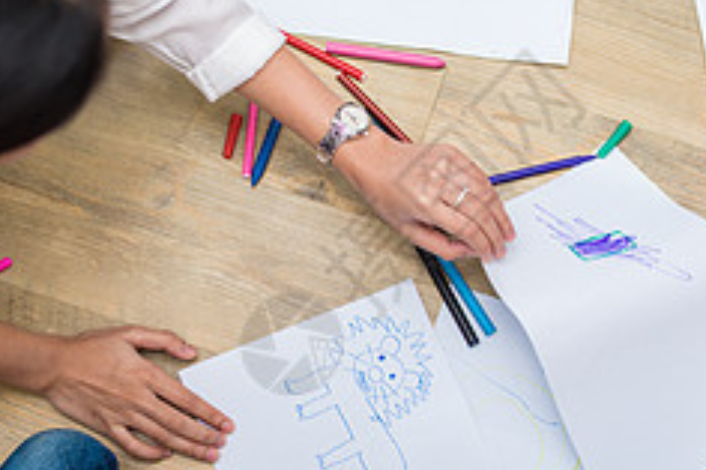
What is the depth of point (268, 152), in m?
0.996
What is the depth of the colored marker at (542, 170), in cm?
97.9
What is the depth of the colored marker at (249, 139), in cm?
99.5
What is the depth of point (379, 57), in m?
1.009
